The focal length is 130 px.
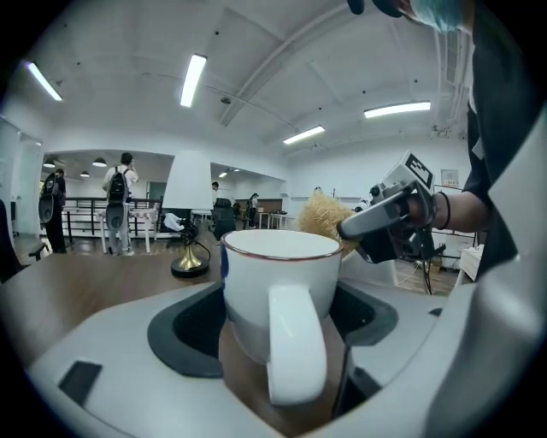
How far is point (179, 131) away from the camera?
8.570ft

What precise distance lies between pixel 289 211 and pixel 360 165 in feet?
10.060

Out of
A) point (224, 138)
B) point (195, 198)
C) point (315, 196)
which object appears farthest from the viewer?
point (224, 138)

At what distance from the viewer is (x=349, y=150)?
11.143 ft

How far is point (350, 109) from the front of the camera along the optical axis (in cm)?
222.7

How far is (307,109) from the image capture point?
2631mm

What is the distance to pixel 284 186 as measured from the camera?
532.1 centimetres

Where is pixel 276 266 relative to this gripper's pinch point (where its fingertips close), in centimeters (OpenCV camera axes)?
(-0.7, -3.3, -5.9)

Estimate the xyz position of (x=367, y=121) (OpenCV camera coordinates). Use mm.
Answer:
(2312, -2410, 2399)

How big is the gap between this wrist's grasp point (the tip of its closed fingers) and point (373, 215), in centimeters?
12.1

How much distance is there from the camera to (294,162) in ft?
16.409

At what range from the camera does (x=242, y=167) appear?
3.962 m

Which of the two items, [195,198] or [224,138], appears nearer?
[195,198]

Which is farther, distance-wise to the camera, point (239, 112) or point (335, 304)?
point (239, 112)

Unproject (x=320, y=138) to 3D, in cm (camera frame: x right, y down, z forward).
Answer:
(142.2, -251.9, 360.9)

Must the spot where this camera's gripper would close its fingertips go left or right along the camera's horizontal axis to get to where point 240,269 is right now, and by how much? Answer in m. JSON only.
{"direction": "left", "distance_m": 0.023}

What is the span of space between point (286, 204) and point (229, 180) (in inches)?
109.80

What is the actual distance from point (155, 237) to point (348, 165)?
561.4 centimetres

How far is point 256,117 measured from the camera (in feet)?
10.140

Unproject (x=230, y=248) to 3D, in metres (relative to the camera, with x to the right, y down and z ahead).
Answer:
(-0.021, 0.015, 0.058)

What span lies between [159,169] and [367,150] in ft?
21.458

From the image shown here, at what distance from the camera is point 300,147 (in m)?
4.251

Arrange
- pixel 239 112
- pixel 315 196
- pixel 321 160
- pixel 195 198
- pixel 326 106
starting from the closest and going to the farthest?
pixel 315 196, pixel 195 198, pixel 326 106, pixel 239 112, pixel 321 160

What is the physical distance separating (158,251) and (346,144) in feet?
18.270

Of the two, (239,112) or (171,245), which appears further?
(239,112)

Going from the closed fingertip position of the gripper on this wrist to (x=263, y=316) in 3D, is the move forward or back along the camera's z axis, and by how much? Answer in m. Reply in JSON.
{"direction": "back", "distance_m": 0.057}

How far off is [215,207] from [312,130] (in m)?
2.761
